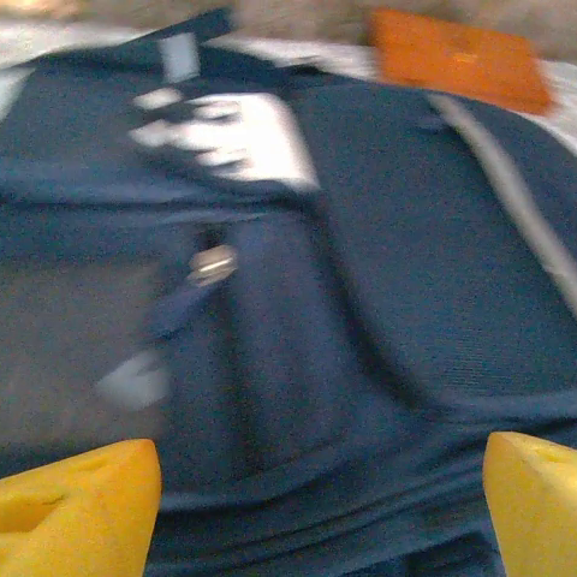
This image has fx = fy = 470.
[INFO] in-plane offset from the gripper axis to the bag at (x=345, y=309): right by 1.1 centimeters, down by 2.0 centimeters
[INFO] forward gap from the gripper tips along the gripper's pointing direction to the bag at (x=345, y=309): 10.1 centimeters
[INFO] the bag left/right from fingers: right by 1.1 centimeters
